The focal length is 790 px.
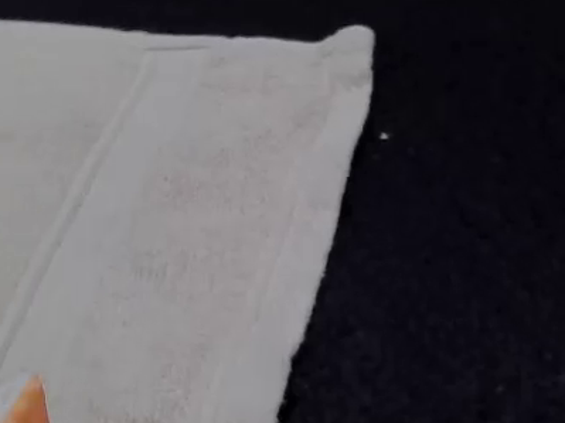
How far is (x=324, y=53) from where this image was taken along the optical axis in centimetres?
27.3

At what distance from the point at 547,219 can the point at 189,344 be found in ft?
0.370

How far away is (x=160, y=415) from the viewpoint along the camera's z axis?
199 millimetres

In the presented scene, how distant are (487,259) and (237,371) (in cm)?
7.9

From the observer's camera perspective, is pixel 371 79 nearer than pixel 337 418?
No

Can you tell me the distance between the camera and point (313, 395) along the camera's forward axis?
20.0cm

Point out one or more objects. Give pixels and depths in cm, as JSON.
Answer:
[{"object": "towel", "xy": [210, 244], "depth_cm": 23.0}]

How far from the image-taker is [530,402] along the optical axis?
19.4 cm

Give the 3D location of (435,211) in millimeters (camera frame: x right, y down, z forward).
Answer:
(46, 0, 233)

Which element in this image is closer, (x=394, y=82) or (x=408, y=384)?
(x=408, y=384)

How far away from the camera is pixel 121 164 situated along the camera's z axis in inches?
9.95

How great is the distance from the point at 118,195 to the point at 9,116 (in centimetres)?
6.6

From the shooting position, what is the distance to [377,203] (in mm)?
236

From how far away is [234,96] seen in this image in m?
0.266

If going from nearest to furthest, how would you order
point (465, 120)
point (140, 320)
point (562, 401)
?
point (562, 401)
point (140, 320)
point (465, 120)

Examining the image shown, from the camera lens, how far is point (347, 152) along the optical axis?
246mm

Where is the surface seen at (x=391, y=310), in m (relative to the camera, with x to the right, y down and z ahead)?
(0.030, 0.027, 0.214)

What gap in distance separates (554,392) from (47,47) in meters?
0.228
